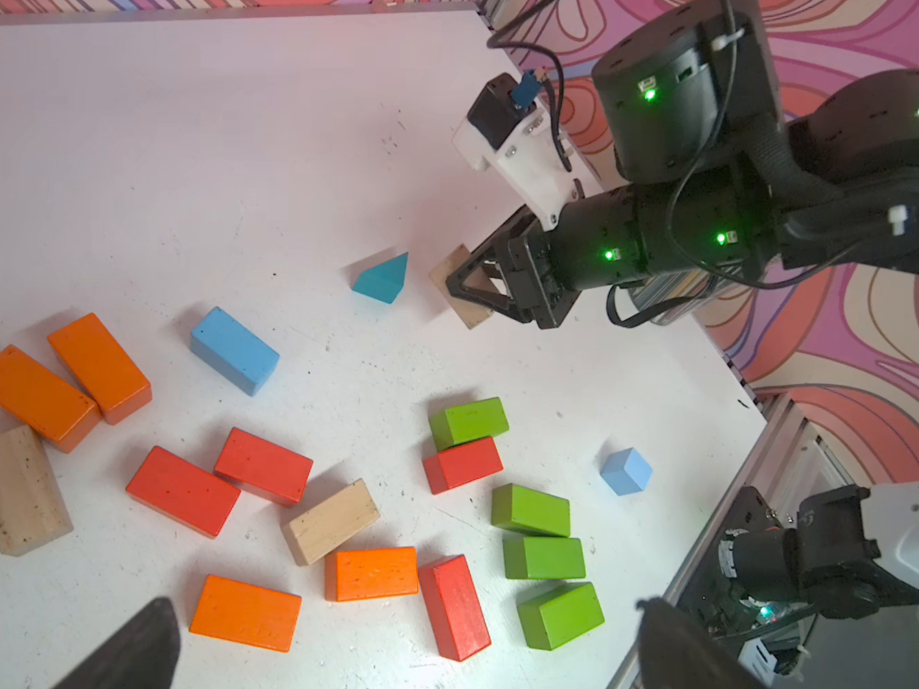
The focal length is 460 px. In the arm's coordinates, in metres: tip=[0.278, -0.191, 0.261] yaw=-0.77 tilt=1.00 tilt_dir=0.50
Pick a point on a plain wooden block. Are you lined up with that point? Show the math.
Plain wooden block: at (11, 465)
Where the gripper would land if lowered vertically: (248, 615)
Offset right in the image: about -0.136 m
Offset up in the image: about 0.070 m
Image right, in the arm's axes = (cos(yaw), sin(yaw)) = (cos(-0.77), sin(-0.77)) = (0.718, -0.696)
Image up, in the arm's axes = (-sin(yaw), cos(yaw)) = (0.696, 0.718)
Move = offset right * image right + offset up * image up = -0.136 * (0.718, -0.696) + 0.070 * (0.696, 0.718) = (-0.049, 0.145) m
Goal = tip + move = (0.278, -0.191) + (-0.049, 0.145) = (0.229, -0.046) m
Distance to move = sqrt((-0.049)^2 + 0.145^2) = 0.153 m
Lined up (within 0.02 m)? 0.153 >= 0.02, so no
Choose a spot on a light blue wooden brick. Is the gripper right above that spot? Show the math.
Light blue wooden brick: at (236, 353)
Where the gripper would land if lowered vertically: (248, 615)
Offset right in the image: about -0.031 m
Offset up in the image: about 0.158 m
Image right, in the arm's axes = (cos(yaw), sin(yaw)) = (cos(-0.77), sin(-0.77)) = (0.718, -0.696)
Image up, in the arm's axes = (-sin(yaw), cos(yaw)) = (0.696, 0.718)
Move = offset right * image right + offset up * image up = -0.031 * (0.718, -0.696) + 0.158 * (0.696, 0.718) = (0.088, 0.135) m
Goal = tip + move = (0.278, -0.191) + (0.088, 0.135) = (0.366, -0.056) m
Distance to move = sqrt(0.088^2 + 0.135^2) = 0.161 m
Lined up (within 0.02 m)? 0.161 >= 0.02, so no
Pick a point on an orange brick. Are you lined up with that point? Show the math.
Orange brick: at (84, 344)
Where the gripper would land if lowered vertically: (248, 615)
Offset right in the image: about -0.122 m
Offset up in the image: about 0.144 m
Image right, in the arm's axes = (cos(yaw), sin(yaw)) = (cos(-0.77), sin(-0.77)) = (0.718, -0.696)
Image up, in the arm's axes = (-sin(yaw), cos(yaw)) = (0.696, 0.718)
Move = offset right * image right + offset up * image up = -0.122 * (0.718, -0.696) + 0.144 * (0.696, 0.718) = (0.013, 0.188) m
Goal = tip + move = (0.278, -0.191) + (0.013, 0.188) = (0.291, -0.003) m
Distance to move = sqrt(0.013^2 + 0.188^2) = 0.188 m
Lined up (within 0.02 m)? 0.188 >= 0.02, so no
